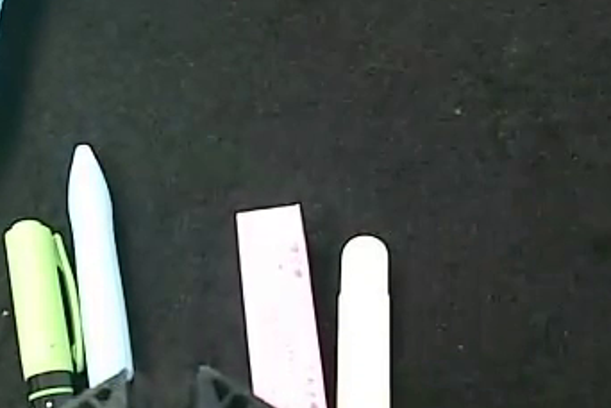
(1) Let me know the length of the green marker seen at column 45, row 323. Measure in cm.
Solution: 4.6 cm.
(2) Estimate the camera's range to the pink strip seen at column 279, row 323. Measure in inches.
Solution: 7.7 in.
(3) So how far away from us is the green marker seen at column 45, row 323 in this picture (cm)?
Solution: 19.8 cm.
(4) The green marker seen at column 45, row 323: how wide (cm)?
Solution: 1.6 cm.
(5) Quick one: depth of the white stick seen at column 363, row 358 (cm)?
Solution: 19.5 cm.
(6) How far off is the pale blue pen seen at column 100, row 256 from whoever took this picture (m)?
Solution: 0.204 m.
